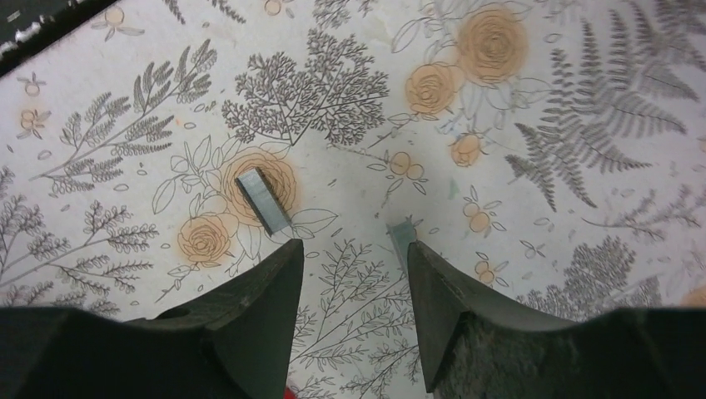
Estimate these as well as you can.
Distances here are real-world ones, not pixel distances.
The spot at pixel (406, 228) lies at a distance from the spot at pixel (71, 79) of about 18cm.
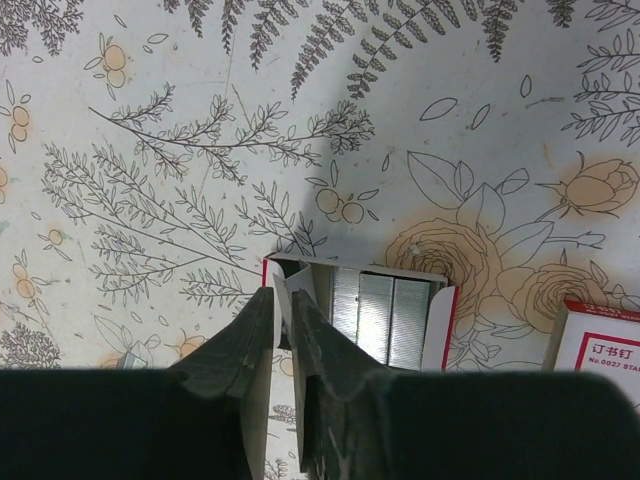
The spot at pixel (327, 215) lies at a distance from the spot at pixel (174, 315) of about 9cm.
